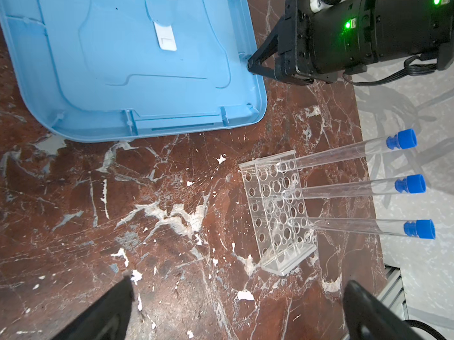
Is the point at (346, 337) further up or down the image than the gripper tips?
down

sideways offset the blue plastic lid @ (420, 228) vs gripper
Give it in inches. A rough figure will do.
right: 7 inches

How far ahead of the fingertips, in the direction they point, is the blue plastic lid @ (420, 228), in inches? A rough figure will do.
~3 inches

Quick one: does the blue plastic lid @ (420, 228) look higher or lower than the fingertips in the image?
higher

